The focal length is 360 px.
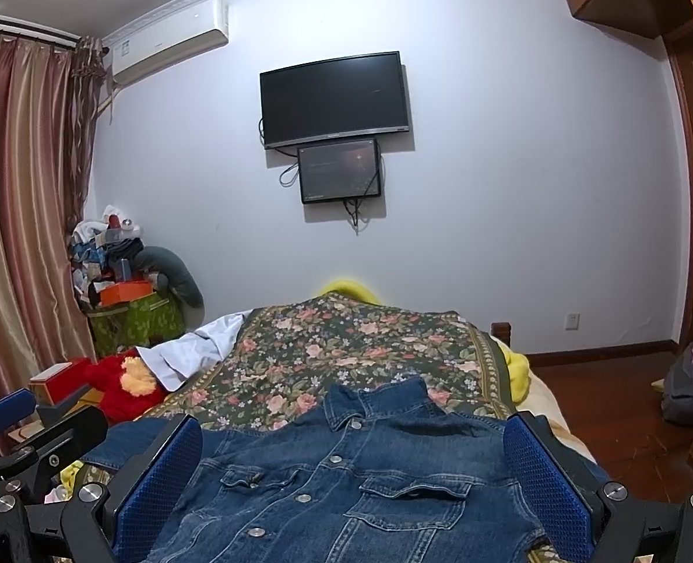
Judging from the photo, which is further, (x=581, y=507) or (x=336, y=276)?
(x=336, y=276)

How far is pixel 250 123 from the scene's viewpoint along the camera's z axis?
5.899 feet

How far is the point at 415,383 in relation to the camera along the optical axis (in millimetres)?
612

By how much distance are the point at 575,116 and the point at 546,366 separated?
1.43m

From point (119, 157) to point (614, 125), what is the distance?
10.053 feet

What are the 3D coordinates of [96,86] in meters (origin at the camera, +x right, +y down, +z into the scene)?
(-1.761, -1.424, 1.796)

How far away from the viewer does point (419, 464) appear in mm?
437

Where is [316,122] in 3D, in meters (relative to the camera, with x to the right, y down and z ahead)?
(-0.151, -0.805, 1.685)

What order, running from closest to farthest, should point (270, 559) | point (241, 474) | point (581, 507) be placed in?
1. point (581, 507)
2. point (270, 559)
3. point (241, 474)

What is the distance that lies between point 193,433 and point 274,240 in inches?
73.64

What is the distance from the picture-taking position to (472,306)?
72.19 inches

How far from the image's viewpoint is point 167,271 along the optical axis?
1836 millimetres

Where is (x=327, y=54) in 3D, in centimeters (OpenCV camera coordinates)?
(-10.4, -123.0, 165.4)

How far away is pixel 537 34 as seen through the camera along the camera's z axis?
4.718 feet

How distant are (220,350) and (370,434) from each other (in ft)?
2.13

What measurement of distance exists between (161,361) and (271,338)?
13.19 inches

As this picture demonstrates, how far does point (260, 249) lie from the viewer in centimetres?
194.2

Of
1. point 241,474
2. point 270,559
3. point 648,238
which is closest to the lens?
point 270,559

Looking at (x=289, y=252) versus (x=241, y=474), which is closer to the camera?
(x=241, y=474)

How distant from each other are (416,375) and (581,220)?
61.75 inches

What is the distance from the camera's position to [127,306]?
161.5cm

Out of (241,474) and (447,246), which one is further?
(447,246)

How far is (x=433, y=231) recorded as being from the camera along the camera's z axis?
1.78 metres
